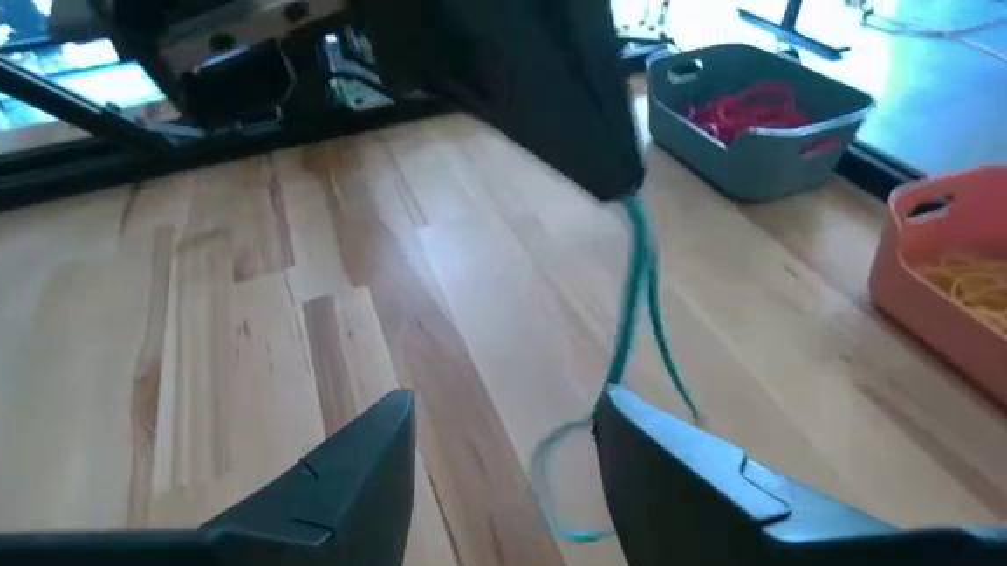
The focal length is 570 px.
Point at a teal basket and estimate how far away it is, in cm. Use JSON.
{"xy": [775, 163], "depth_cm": 37.9}
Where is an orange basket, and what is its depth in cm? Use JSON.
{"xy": [950, 208], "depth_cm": 32.4}
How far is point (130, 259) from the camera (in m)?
0.418
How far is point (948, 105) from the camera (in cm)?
216.7
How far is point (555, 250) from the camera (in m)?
0.387
